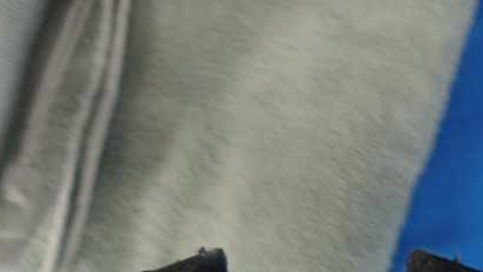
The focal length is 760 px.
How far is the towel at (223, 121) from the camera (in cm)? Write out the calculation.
True size: about 17.6 cm
Edge pixels: (42, 68), (415, 178)
Size in pixels = sqrt((415 - 42)^2 + (178 - 68)^2) = 389 px
Depth = focal length * true size / size in pixels = 760 * 17.6 / 389 = 34.4 cm
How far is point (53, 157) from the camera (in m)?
0.33
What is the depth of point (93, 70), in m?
0.33
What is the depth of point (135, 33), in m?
0.34
